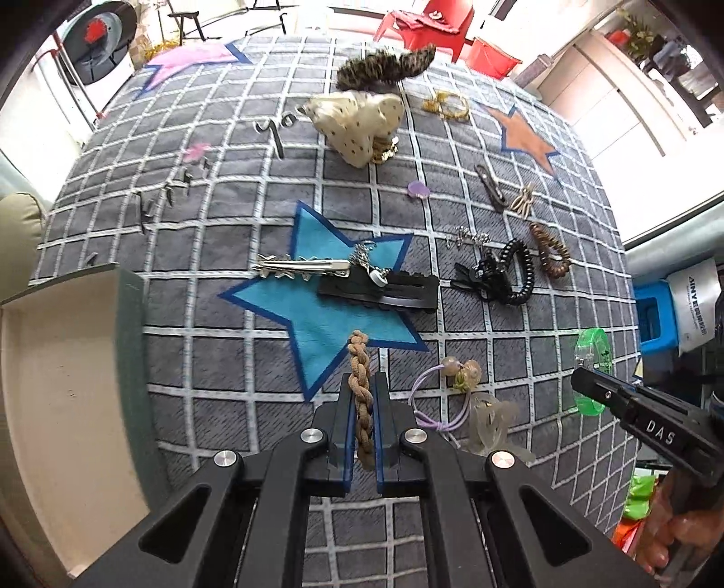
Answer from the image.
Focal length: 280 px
Checking: how far is the surface at (573, 318) from my camera right now?
Approx. 230 millimeters
what is distance of the surface at (466, 267) to the camera
Approx. 211 millimeters
The surface at (394, 99) is how far from the camera?
Approx. 173 millimeters
The surface at (158, 181) — depth?
Approx. 171 millimeters
How far off is the surface at (326, 131) from whoever took this picture?
Approx. 175 millimeters
Find the depth of the surface at (203, 280).
Approx. 166 millimeters
